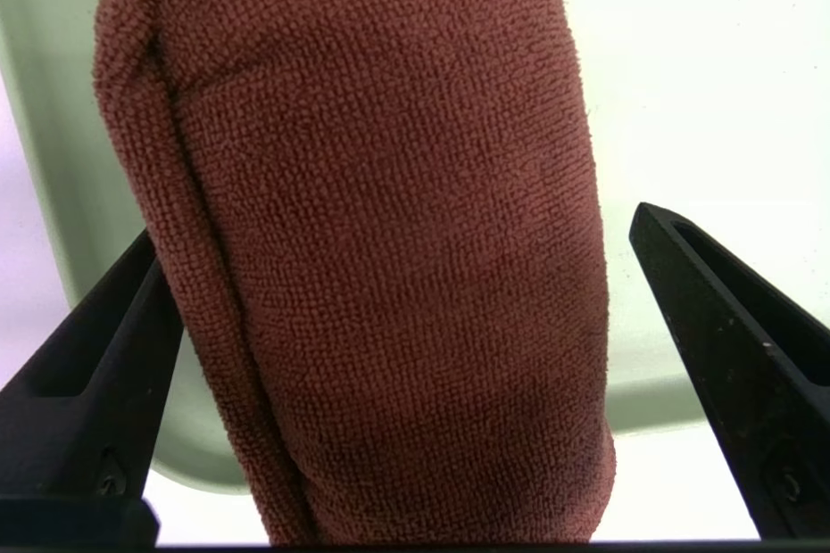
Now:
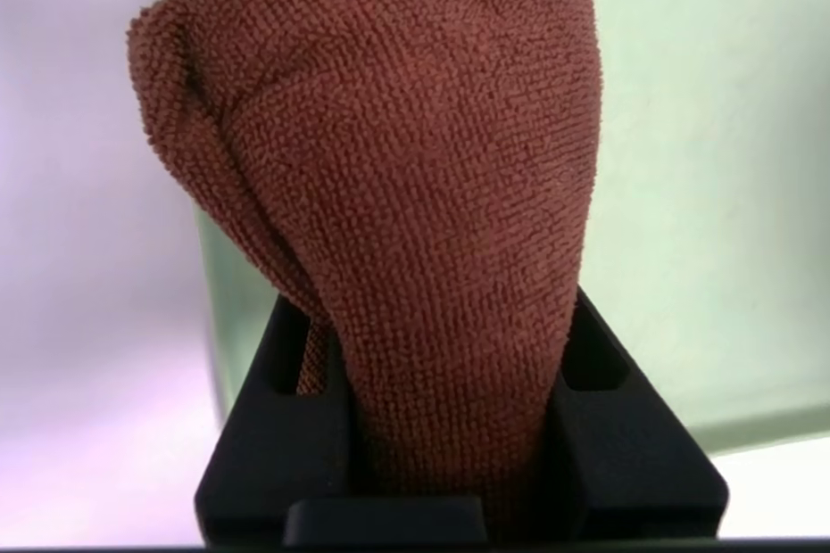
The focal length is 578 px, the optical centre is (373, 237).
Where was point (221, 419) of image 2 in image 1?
hidden
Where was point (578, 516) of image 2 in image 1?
on the gripper
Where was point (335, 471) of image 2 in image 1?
on the gripper
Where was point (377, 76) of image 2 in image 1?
moved
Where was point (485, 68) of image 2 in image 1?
moved
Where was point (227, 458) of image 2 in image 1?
on the gripper
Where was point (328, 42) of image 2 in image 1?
moved
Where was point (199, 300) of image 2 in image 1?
[18, 166]
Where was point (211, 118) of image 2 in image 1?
on the gripper
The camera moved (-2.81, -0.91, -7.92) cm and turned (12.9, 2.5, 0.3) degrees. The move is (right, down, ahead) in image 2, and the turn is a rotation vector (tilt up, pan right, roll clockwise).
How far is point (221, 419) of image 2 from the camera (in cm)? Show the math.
Same point in image 1: hidden, so can't triangulate
Depth by eye ≈ 21.8 cm
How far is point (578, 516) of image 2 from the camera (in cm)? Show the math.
Same point in image 1: it moves with the camera, so can't triangulate
Depth by eye ≈ 6.7 cm
